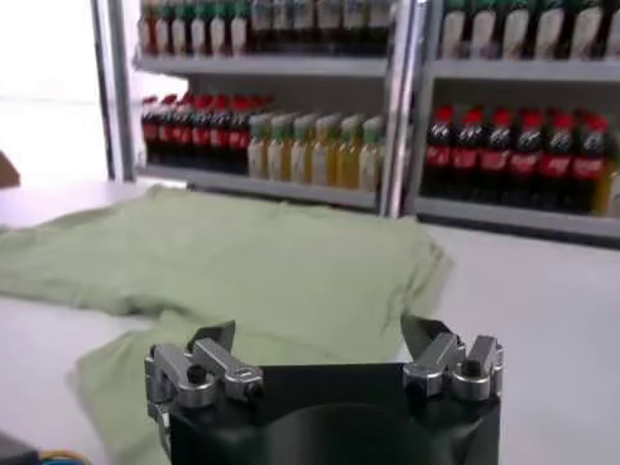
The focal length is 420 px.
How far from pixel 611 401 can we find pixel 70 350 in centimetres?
37.9

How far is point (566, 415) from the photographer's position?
26.4 cm

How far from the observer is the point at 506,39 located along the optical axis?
0.630 metres

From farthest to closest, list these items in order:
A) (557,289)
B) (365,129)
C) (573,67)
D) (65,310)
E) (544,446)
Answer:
(365,129)
(573,67)
(557,289)
(65,310)
(544,446)

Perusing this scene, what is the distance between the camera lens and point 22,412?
0.250 m

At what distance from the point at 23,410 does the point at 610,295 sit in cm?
49.7

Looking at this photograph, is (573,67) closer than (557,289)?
No

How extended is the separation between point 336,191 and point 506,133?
0.948 ft

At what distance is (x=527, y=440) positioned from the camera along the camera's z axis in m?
0.247

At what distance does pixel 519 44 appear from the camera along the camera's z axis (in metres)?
0.627

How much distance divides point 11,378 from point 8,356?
0.025 metres

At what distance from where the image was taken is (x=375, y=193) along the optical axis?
0.716 meters

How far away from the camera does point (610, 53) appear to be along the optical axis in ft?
1.981

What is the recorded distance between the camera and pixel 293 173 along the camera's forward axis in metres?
0.781

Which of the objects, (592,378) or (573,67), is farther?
(573,67)

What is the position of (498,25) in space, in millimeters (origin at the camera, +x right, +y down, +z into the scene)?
(286, -313, 636)

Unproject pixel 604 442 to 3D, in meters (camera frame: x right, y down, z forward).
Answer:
(0.177, 0.126, 0.248)

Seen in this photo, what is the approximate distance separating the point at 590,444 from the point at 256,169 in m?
0.671

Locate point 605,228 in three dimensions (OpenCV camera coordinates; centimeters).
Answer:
(43.5, -0.6, 61.2)

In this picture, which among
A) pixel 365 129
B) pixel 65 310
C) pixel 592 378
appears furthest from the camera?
pixel 365 129

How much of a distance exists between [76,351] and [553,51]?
2.364ft

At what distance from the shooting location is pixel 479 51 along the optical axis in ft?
2.125
